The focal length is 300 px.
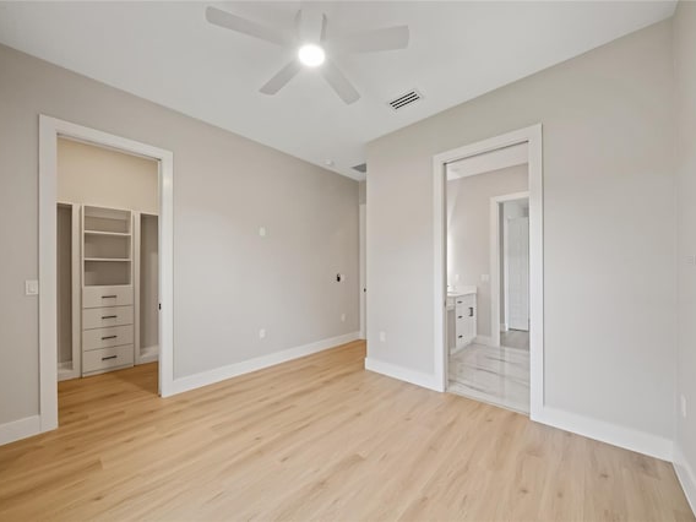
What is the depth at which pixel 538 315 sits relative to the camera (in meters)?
2.43

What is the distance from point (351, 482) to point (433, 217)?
239 centimetres

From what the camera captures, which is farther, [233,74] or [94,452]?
[233,74]

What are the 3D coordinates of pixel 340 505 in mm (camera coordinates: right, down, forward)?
(-44, 1264, 1552)

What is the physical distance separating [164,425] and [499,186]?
5.26 metres

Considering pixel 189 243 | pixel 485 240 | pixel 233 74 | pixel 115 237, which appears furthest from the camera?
pixel 485 240

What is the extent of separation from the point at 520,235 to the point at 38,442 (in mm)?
7001

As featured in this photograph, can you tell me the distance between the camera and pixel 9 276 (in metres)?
2.08

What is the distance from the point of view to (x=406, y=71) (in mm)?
2423

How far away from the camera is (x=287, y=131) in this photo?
11.3 ft

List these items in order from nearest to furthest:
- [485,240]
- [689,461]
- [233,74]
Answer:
[689,461], [233,74], [485,240]

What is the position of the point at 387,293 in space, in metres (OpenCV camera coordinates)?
(0.46, 0.38, 3.54)

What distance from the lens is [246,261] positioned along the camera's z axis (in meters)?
3.61

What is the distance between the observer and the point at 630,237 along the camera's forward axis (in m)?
2.08

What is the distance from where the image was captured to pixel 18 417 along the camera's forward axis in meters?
2.10

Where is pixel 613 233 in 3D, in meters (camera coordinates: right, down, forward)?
(1.84, -0.19, 2.15)

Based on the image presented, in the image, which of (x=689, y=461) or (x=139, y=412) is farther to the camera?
(x=139, y=412)

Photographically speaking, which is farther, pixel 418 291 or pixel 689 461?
pixel 418 291

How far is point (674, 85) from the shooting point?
1.95m

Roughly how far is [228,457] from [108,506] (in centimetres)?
62

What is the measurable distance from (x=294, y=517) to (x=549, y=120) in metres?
3.16

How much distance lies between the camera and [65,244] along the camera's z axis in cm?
349

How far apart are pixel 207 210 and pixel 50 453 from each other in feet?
7.53
